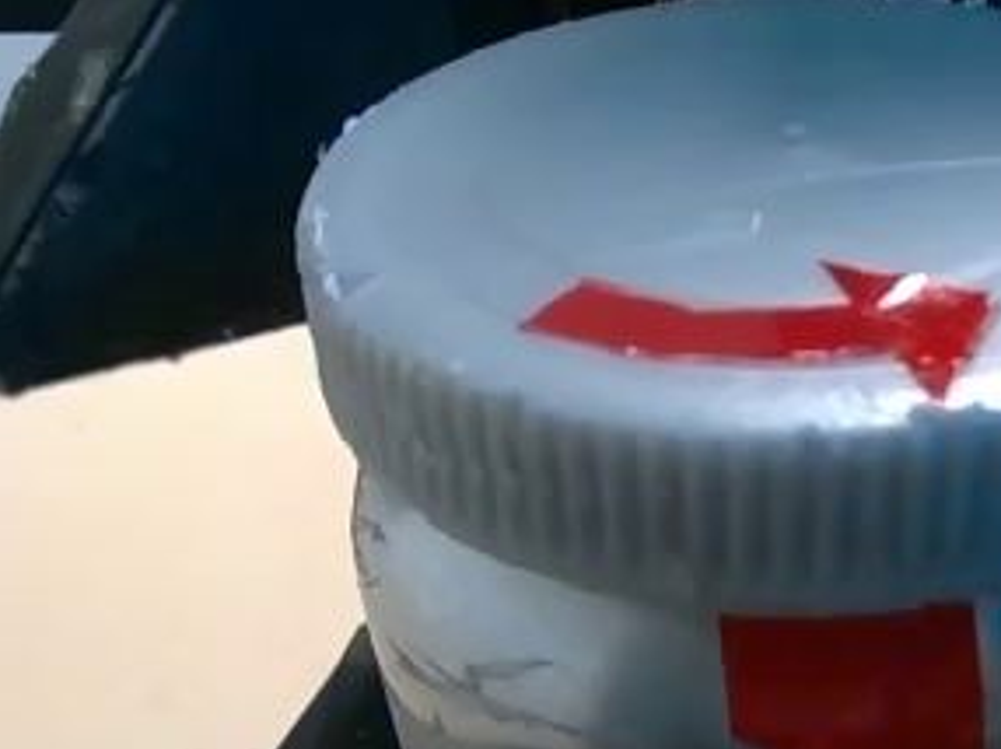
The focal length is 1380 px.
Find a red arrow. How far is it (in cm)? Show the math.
Position in the image: (911, 316)
Edge pixels: (573, 288), (979, 342)
Size in pixels = sqrt((979 - 573)^2 + (342 - 288)^2) = 410 px
Physical size: about 2.1 cm
Distance from the camera = focal length * physical size / size in pixels = 1380 * 2.1 / 410 = 7.1 cm
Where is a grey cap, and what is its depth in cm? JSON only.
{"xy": [747, 299], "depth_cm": 7.1}
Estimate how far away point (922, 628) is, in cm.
7.1
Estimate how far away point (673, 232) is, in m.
0.076
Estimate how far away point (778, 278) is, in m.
0.072
